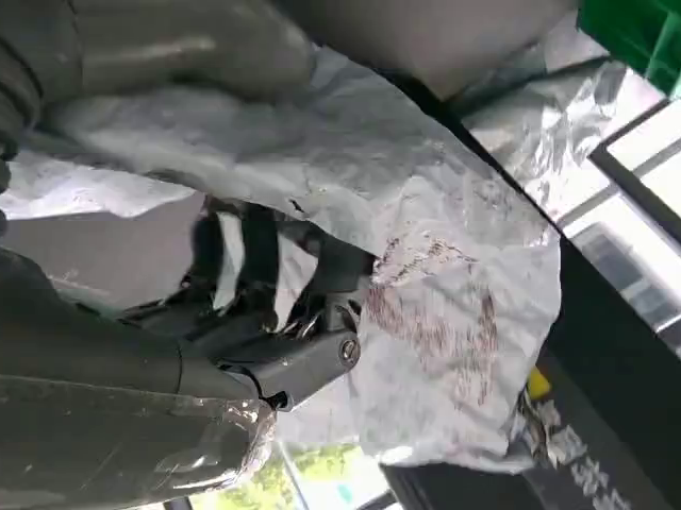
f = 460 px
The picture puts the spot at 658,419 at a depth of 9.0 inches.
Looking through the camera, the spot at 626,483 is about 8.9 inches away.
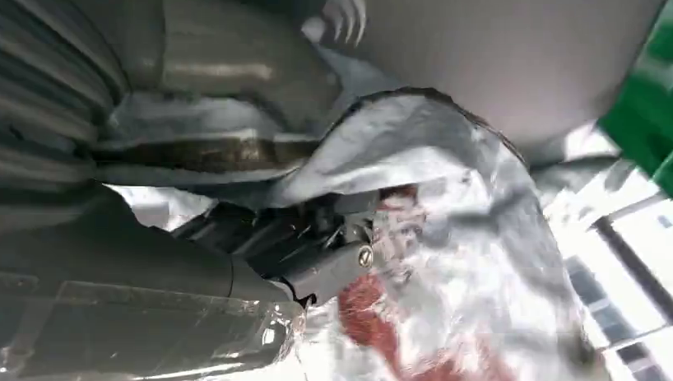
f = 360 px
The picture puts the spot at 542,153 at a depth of 14.0 inches.
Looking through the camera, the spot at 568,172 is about 14.3 inches away.
